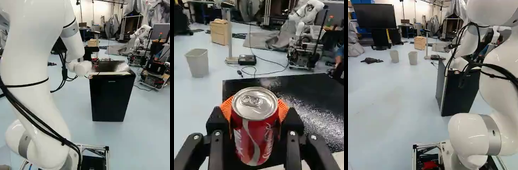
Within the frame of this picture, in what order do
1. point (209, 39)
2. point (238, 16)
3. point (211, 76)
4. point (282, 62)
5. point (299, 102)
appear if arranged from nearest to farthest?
point (299, 102) < point (211, 76) < point (282, 62) < point (209, 39) < point (238, 16)

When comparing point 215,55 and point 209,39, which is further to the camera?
point 209,39

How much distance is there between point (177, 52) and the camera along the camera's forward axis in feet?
9.526

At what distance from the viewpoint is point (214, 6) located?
6.147m

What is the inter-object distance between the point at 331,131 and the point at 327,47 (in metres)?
3.032

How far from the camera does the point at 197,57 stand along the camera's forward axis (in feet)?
6.100

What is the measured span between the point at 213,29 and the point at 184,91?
228.2cm

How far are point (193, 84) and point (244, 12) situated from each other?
6665mm

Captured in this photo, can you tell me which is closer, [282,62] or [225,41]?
[282,62]

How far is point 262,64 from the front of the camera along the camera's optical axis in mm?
2590

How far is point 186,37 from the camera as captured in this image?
158.40 inches

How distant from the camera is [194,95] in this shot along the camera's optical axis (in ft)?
5.479

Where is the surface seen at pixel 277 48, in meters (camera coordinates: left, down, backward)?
(-0.469, -0.902, -3.185)

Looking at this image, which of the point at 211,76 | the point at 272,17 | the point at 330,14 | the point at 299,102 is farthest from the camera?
the point at 272,17

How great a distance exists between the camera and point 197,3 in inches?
228.33

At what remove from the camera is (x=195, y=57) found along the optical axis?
72.48 inches

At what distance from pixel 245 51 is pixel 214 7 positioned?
180.92 inches

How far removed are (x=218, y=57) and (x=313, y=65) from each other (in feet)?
6.381

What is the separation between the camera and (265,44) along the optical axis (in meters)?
3.433

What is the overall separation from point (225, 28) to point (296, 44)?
1.953 m

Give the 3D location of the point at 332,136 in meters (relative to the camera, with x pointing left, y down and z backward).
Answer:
(-0.179, 0.126, -0.322)

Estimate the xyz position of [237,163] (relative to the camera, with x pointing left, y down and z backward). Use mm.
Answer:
(43, 156, -262)
